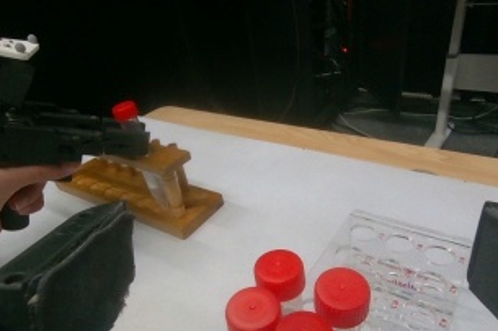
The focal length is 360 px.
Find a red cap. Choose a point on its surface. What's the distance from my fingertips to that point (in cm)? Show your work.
Where the fingertips would meet: pixel (292, 215), depth ≈ 11.2 cm
Red cap: pixel (342, 289), depth ≈ 13.2 cm
Ahead = object depth - fingertip depth = 13.2 - 11.2 = 2.0 cm
Right of the fingertips ≈ 2.0 cm
Down from the fingertips ≈ 2.9 cm
Total distance = √(ahead² + right² + down²) = √(2.0² + 2.0² + 2.9²) = 4.1 cm
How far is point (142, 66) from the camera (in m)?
1.56
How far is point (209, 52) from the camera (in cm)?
167.6
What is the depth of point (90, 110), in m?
1.39
